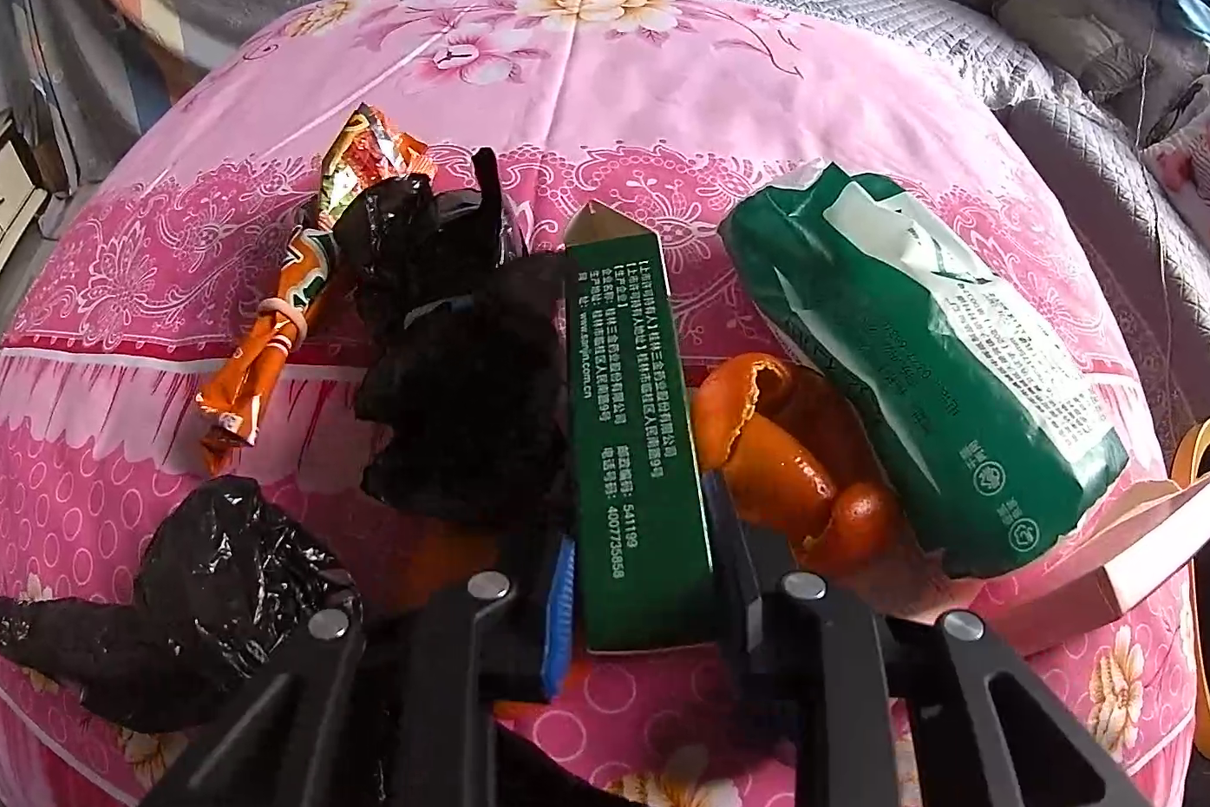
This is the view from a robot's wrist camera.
Query: Any idea how wide the green box is?
Result: About 0.024 metres
Query: What is the true 3D distance from the patterned cloth at [650, 103] to the green box at [640, 519]?
Result: About 0.249 metres
